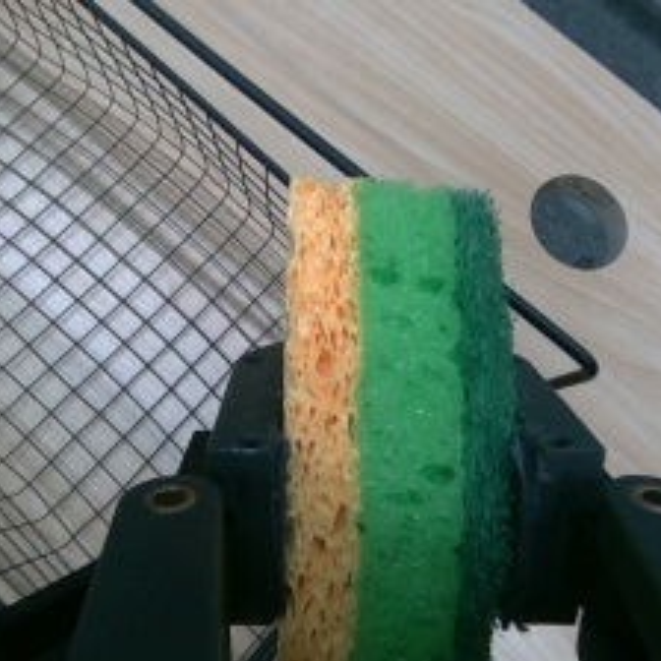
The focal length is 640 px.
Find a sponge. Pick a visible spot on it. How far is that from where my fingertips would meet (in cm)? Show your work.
Where the fingertips would meet: pixel (374, 391), depth ≈ 11.2 cm
Sponge: pixel (399, 402), depth ≈ 7.6 cm
Forward = object depth − fingertip depth = 7.6 − 11.2 = -3.6 cm
Right of the fingertips ≈ 0.0 cm
Down from the fingertips ≈ -0.1 cm
Total distance = √(forward² + right² + down²) = √((-3.6)² + 0.0² + (-0.1)²) = 3.6 cm
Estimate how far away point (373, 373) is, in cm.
7.7
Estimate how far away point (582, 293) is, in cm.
29.5
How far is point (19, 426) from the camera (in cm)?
24.5
